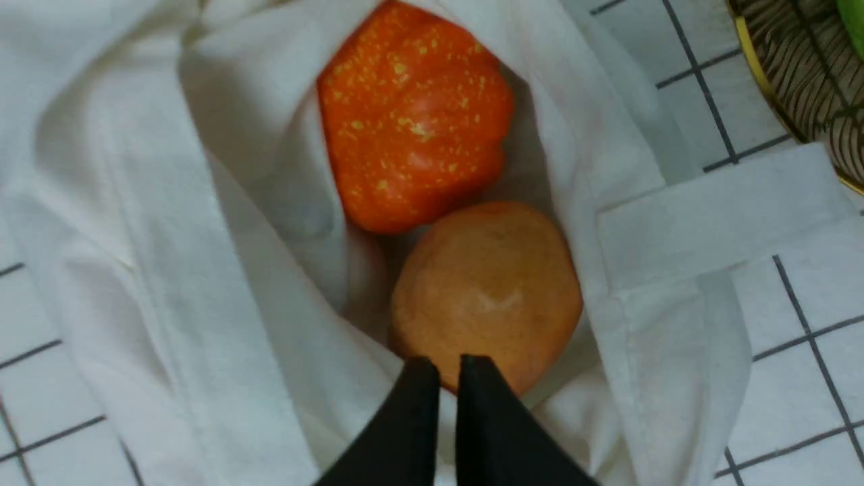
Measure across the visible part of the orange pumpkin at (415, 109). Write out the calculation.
Actual size ≈ 6.5 cm
Edge pixels: (326, 140), (505, 80)
Apparent size = √((505 - 326)² + (140 - 80)²) = 189 px
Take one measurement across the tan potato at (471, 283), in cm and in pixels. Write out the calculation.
Actual size ≈ 6.0 cm
Edge pixels: (416, 243), (564, 351)
Apparent size = √((564 - 416)² + (351 - 243)²) = 183 px
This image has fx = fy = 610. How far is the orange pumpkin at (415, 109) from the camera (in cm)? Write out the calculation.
Depth = focal length × actual size / apparent size = 610 × 6.5 / 189 = 21.0 cm
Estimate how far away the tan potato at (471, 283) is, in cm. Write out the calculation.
Depth = focal length × actual size / apparent size = 610 × 6.0 / 183 = 20.0 cm
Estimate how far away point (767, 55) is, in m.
0.234
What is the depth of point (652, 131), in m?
0.189
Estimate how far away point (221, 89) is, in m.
0.177
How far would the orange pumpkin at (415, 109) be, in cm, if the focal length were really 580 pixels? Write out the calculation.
Depth = focal length × actual size / apparent size = 580 × 6.5 / 189 = 19.9 cm
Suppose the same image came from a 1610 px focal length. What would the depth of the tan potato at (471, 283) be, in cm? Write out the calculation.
Depth = focal length × actual size / apparent size = 1610 × 6.0 / 183 = 52.8 cm
